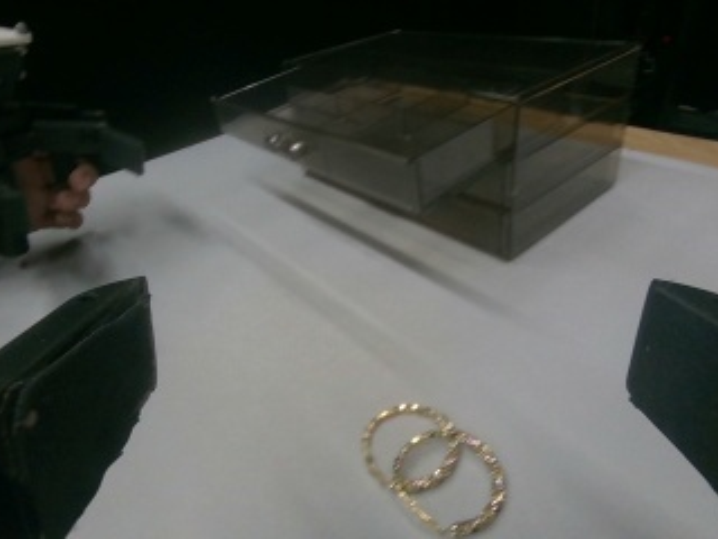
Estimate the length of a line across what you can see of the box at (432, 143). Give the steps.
Real size ≈ 29.0 cm
Endpoints: (228, 133), (616, 152)
Size in pixels = √((616 − 228)² + (152 − 133)²) = 388 px
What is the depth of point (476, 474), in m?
0.20
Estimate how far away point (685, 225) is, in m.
0.32
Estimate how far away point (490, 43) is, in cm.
39.8
